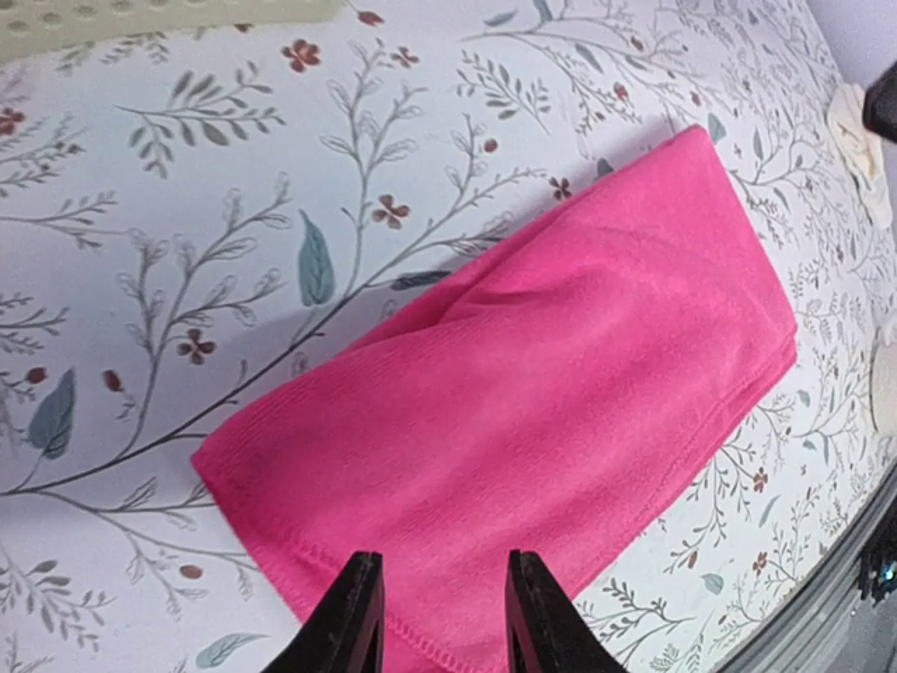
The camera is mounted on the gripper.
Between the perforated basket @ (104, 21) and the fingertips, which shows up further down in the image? the fingertips
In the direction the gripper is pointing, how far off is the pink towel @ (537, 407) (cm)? 8.3cm
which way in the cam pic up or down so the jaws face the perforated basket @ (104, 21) up
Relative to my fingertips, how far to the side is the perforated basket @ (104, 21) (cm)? left 13.2cm
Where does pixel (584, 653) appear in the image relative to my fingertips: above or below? below
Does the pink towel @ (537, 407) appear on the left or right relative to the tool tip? right
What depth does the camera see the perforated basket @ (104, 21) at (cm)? 12.5cm
